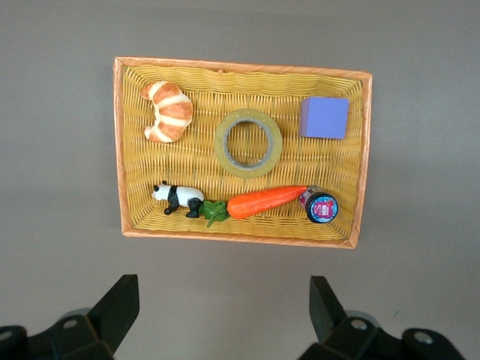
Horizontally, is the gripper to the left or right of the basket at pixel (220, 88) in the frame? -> right
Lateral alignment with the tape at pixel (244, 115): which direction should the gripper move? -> right
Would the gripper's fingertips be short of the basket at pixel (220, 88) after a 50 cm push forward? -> no
